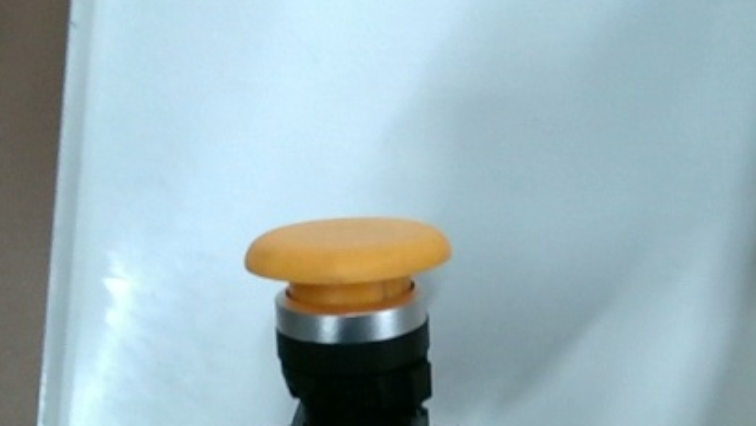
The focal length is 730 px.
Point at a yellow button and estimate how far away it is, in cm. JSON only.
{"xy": [340, 264], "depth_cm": 13.0}
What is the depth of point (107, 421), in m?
0.231
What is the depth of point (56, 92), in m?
0.230
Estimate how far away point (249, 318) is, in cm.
22.0
